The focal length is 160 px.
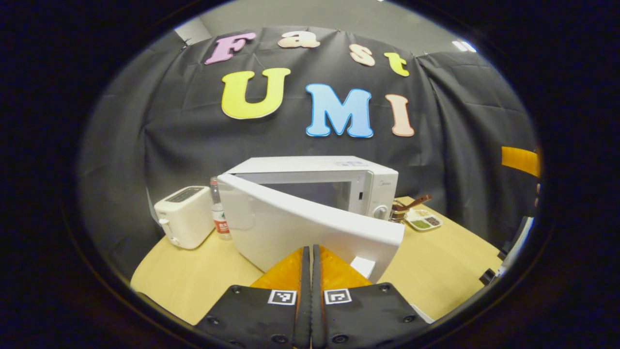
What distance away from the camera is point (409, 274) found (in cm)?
27.2

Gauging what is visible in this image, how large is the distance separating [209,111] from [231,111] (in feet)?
0.402

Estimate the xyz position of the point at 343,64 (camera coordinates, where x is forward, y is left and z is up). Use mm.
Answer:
(662, -195, 748)

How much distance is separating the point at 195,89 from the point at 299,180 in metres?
0.836

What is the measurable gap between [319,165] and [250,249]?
29.1 cm

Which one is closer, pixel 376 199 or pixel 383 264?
pixel 383 264

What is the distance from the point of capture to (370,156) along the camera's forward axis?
763mm

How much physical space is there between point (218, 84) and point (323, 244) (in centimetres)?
89.8

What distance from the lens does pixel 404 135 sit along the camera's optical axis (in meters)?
0.769

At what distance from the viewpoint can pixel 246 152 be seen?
2.180ft

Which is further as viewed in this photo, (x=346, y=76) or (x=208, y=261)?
(x=346, y=76)

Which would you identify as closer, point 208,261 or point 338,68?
point 208,261

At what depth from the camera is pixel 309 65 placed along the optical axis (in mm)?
641

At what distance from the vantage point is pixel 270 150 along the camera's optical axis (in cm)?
68.7

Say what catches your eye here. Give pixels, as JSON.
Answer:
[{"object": "microwave", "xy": [333, 194]}]

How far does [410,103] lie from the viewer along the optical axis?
0.751m

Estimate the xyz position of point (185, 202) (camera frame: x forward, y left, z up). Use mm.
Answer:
(353, 376, -89)

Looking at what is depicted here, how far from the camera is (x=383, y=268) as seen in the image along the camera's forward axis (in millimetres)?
113
